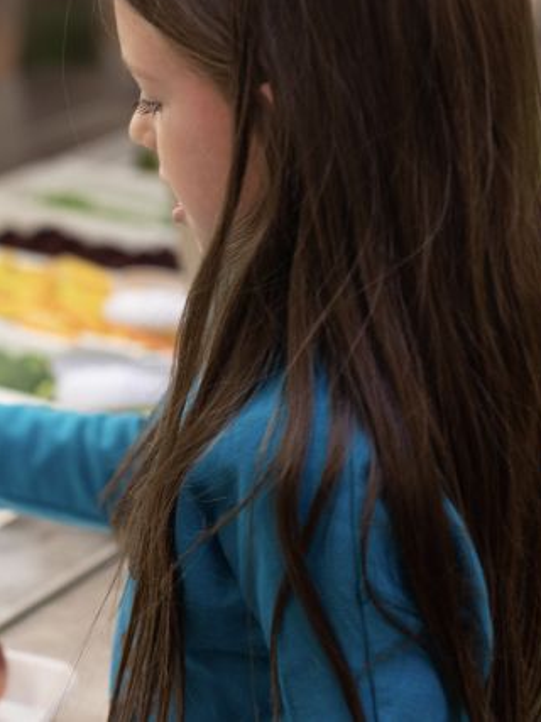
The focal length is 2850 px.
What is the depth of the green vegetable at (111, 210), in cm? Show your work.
Edge pixels: (39, 195), (168, 220)
Actual size ≈ 13.5 cm
Size in pixels = √((168 - 39)² + (220 - 195)²) = 131 px
Depth = focal length × actual size / size in pixels = 2850 × 13.5 / 131 = 293.7 cm
